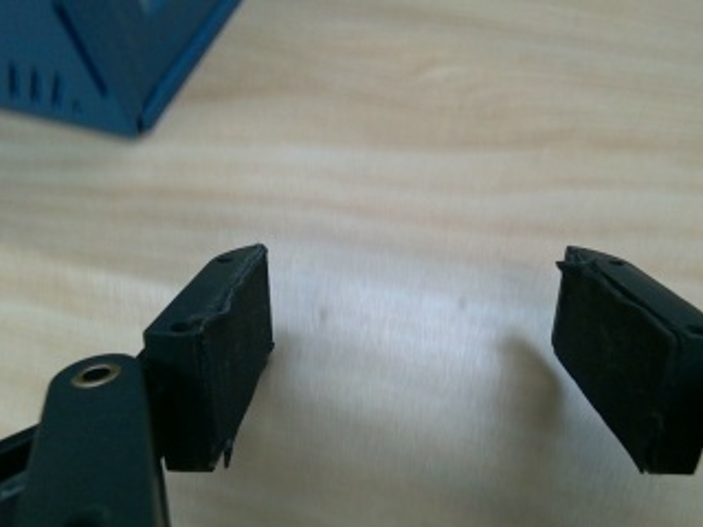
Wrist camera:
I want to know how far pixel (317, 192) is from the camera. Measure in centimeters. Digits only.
13.1
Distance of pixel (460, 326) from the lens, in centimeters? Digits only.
11.2
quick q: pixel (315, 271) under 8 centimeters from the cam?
No
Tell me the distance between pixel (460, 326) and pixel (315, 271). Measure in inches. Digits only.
1.5
